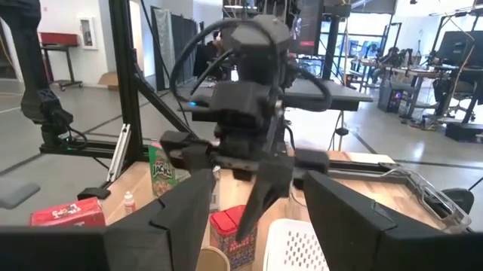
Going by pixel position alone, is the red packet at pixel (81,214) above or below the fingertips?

Below.

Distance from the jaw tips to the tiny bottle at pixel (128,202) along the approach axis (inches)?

11.4 inches.

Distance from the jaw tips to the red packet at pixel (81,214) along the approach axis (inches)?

5.8 inches.

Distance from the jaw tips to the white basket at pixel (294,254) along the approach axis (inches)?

7.3 inches.

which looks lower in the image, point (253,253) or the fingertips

Point (253,253).

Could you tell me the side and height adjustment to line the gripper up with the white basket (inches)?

Right 2.9 inches / down 9.5 inches.

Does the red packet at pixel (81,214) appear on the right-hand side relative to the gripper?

Nope.

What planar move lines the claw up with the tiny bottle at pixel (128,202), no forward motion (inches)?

Left 8.6 inches / down 8.7 inches.

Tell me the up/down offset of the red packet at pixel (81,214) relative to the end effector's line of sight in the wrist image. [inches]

Down 5.4 inches.

